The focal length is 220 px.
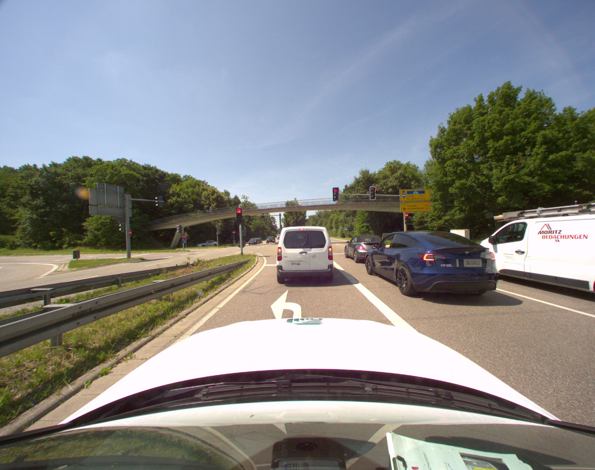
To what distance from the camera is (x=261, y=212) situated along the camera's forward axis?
133ft

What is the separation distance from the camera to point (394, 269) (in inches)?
235

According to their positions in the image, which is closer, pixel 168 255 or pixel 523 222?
pixel 523 222

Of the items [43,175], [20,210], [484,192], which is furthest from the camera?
[20,210]

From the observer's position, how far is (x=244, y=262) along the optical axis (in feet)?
36.9

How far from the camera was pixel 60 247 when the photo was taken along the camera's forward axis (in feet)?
151

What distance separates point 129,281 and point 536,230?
11.9 metres

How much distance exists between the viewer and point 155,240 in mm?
50658

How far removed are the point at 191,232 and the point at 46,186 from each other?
2790cm

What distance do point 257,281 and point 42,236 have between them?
6210cm

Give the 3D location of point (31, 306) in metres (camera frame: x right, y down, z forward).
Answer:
(-6.37, 1.69, 5.25)

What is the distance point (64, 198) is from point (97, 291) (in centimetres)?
5847

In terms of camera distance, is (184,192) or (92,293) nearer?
(92,293)

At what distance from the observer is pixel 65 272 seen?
13.7 metres

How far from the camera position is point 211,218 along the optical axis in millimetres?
43842

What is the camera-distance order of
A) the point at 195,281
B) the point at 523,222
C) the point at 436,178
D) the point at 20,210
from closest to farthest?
the point at 195,281 < the point at 523,222 < the point at 436,178 < the point at 20,210

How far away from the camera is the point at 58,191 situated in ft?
152

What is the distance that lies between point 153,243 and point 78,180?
22.1m

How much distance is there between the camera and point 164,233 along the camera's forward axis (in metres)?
56.4

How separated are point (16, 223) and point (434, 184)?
278 feet

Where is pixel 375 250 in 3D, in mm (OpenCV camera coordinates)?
(2562, 556, 7697)

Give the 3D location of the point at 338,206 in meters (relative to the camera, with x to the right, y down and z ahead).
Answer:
(6.03, -4.35, 36.37)

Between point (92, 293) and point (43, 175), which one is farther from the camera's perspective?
point (43, 175)
